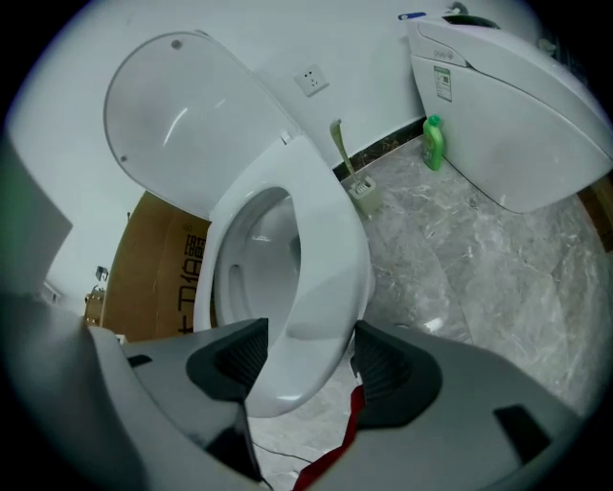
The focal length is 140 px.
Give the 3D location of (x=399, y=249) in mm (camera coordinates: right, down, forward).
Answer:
(322, 6, 463)

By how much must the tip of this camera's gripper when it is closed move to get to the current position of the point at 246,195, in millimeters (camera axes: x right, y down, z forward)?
(-123, -164, 174)

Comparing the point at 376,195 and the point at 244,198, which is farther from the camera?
the point at 376,195

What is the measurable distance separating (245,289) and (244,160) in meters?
0.308

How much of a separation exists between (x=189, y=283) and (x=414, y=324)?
0.695 metres

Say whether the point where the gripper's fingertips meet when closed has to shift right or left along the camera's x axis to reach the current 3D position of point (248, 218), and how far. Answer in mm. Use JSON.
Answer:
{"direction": "left", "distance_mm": 141}

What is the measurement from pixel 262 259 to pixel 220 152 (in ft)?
0.946

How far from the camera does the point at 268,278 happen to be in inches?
15.54

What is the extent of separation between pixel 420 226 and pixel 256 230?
553 millimetres

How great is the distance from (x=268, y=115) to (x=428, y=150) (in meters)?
0.586

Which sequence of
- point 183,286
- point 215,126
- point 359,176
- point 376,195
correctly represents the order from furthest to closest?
point 359,176 > point 376,195 > point 183,286 > point 215,126

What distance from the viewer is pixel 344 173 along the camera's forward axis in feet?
2.171

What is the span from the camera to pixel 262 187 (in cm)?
25.6

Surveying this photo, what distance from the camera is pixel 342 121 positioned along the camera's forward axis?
0.447m

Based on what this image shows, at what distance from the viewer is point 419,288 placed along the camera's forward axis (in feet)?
1.301

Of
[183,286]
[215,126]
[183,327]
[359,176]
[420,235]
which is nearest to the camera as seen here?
[215,126]

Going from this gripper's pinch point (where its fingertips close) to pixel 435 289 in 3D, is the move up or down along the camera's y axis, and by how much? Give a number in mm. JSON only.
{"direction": "down", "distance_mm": 78}

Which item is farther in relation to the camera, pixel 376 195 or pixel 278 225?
pixel 376 195

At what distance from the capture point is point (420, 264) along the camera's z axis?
0.413 metres

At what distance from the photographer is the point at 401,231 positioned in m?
0.476

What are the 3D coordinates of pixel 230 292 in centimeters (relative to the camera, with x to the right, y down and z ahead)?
(-18.7, 10.7, 31.4)

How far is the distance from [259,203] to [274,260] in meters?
0.175

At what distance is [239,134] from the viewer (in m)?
0.231

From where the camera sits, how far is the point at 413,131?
507 millimetres

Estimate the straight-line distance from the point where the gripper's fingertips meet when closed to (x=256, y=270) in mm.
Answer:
310

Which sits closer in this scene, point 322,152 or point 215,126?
point 215,126

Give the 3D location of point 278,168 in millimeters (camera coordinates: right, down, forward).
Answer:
(-54, -142, 237)
